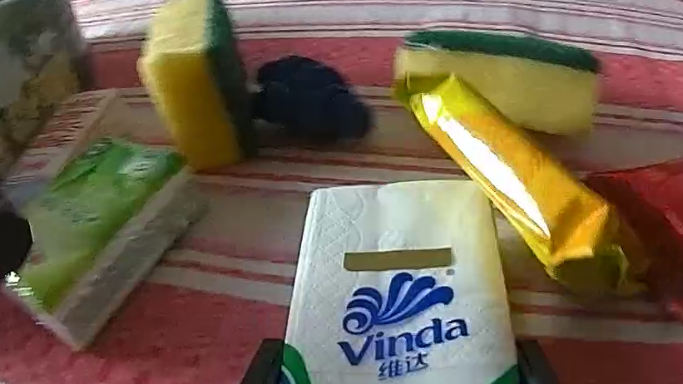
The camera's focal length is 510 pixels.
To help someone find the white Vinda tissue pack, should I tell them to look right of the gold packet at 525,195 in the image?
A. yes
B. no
B
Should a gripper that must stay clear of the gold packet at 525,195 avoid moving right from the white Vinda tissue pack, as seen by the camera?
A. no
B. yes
B
